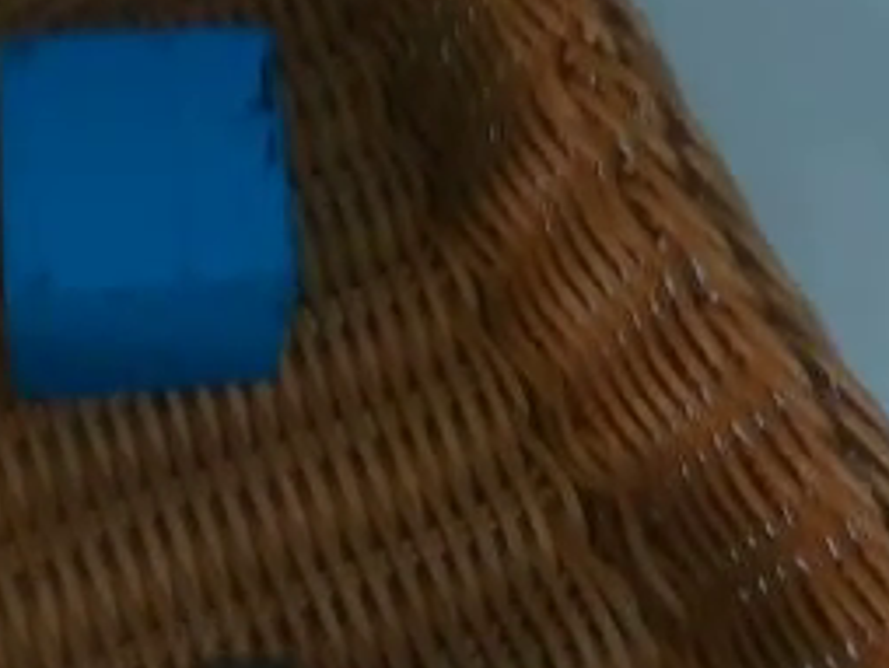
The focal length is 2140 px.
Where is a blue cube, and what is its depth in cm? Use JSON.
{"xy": [138, 138], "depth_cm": 36.6}
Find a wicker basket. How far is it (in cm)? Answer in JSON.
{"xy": [568, 438], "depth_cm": 40.0}
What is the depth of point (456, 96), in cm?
41.7
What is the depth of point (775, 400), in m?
0.36
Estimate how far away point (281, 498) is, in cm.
39.4
